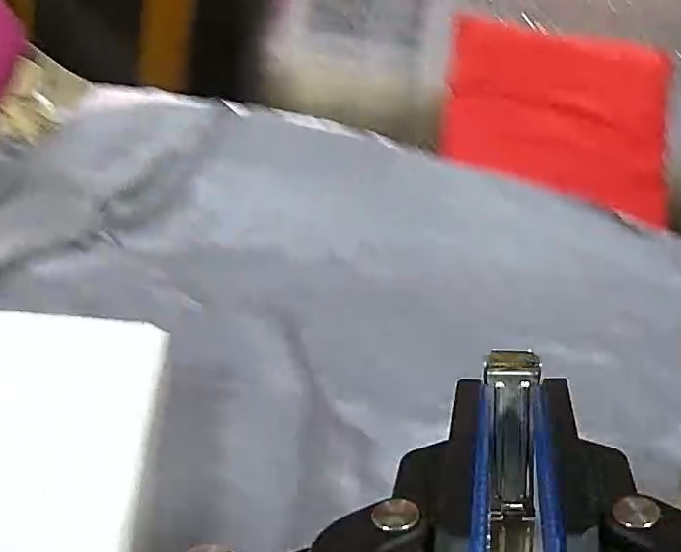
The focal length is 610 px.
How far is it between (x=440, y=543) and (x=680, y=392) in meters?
0.49

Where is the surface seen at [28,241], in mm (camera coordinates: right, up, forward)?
(-326, 29, 565)

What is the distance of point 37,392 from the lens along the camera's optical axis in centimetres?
38.6

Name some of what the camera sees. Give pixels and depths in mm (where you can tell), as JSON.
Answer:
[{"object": "white box", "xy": [10, 512]}, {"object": "red cushion", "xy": [553, 117], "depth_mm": 927}, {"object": "grey cloth", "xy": [326, 275], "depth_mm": 625}]

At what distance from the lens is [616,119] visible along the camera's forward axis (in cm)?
91.8

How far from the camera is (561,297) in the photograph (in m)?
0.62

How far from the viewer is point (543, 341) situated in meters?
0.54

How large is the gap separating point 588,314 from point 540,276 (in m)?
0.09

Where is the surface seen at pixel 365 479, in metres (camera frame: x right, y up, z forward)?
(0.012, -0.133, 0.382)

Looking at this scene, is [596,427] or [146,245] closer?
[596,427]

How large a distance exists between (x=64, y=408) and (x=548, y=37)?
0.95 metres

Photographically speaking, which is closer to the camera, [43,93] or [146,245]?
[146,245]

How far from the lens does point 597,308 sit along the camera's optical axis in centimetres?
60.2

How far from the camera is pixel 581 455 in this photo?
0.09 m

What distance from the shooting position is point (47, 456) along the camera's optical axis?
34.7 centimetres

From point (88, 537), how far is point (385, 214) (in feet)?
1.64

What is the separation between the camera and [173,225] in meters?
0.67

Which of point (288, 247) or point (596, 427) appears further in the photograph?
point (288, 247)
